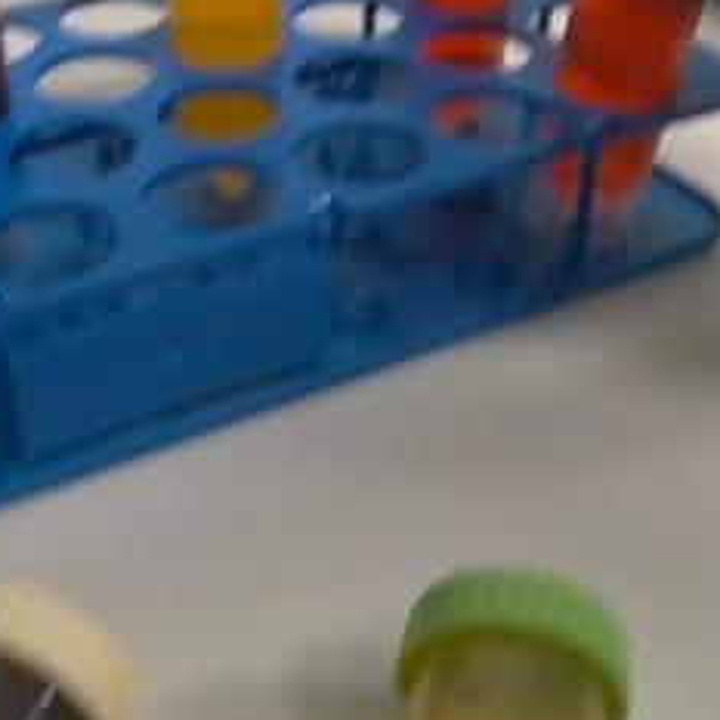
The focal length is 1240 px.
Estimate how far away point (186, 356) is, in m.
0.246
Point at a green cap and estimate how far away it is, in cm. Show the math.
Location: (536, 607)
Endpoints: (409, 618), (630, 663)
Span in the image = √((630 - 409)² + (663 - 618)²) = 226 px
Physical span ≈ 3.0 cm
Distance = focal length × physical span / span in the image = 1240 × 3.0 / 226 = 16.5 cm
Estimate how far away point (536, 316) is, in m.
0.286
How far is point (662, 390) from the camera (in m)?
0.258
